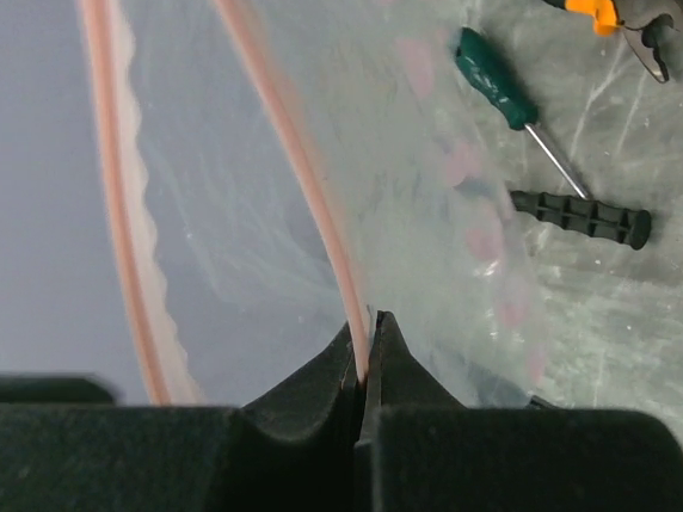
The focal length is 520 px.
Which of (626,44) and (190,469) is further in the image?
(626,44)

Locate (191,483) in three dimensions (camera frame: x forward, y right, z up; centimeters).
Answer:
(3.2, -0.9, -1.4)

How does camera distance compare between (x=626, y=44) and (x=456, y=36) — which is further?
(x=456, y=36)

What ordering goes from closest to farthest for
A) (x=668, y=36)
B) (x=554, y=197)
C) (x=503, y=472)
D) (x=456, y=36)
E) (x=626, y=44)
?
(x=503, y=472), (x=668, y=36), (x=626, y=44), (x=554, y=197), (x=456, y=36)

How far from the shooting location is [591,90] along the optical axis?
297 mm

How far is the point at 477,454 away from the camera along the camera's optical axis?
3.1 centimetres

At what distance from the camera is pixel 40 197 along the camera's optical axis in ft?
1.754

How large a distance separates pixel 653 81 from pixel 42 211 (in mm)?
540

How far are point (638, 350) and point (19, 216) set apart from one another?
55.0 cm

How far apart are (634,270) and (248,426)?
0.311 metres

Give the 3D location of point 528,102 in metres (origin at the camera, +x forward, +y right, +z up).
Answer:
(0.333, 0.125, 0.103)

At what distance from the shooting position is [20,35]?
501mm

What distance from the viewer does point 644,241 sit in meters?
0.280

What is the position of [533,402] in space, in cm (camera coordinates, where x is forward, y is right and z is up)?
(39.3, 15.1, -11.5)

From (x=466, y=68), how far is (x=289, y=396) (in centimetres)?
32.6

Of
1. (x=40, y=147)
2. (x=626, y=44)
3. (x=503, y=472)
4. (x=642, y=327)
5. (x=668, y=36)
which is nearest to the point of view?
(x=503, y=472)

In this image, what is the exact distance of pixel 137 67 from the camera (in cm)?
57.2

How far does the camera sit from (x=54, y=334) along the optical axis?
0.565 meters

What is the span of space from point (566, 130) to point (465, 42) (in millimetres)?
97

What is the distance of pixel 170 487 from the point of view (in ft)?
0.104

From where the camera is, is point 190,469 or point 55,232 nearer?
point 190,469

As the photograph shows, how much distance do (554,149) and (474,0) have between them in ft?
0.426

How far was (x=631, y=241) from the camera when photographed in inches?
10.99
